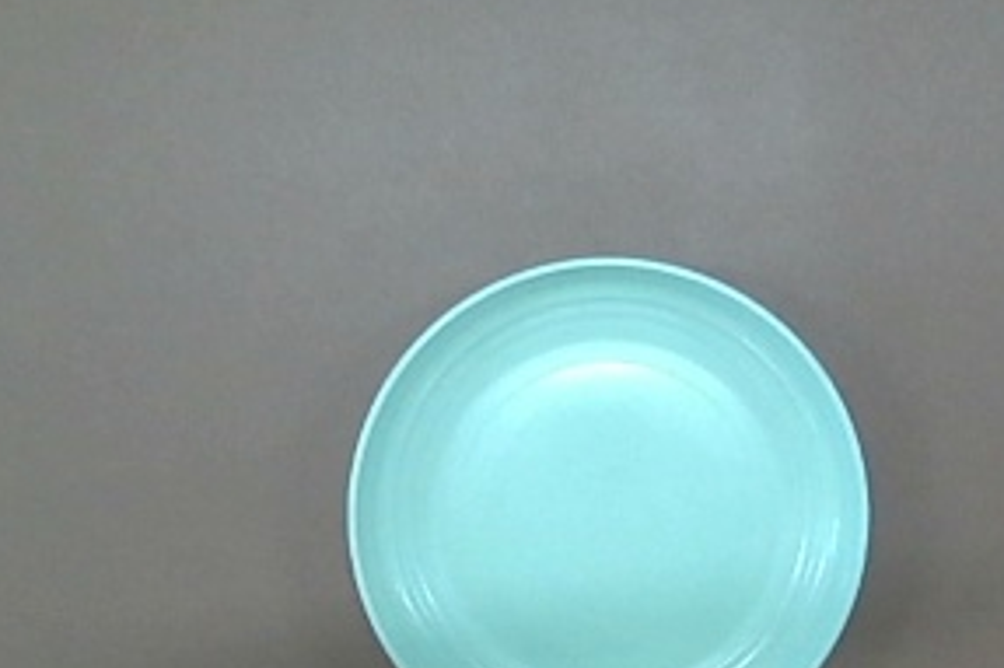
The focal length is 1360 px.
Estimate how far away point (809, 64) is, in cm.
51.5
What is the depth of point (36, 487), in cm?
53.1
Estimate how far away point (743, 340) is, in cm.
51.6
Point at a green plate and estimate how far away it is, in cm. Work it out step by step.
Position in the image: (606, 498)
Edges: (351, 515), (865, 515)
Span in pixels = 865 - 351 = 514 px
Real span ≈ 19.5 cm
Distance = focal length × real span / span in pixels = 1360 × 19.5 / 514 = 51.6 cm
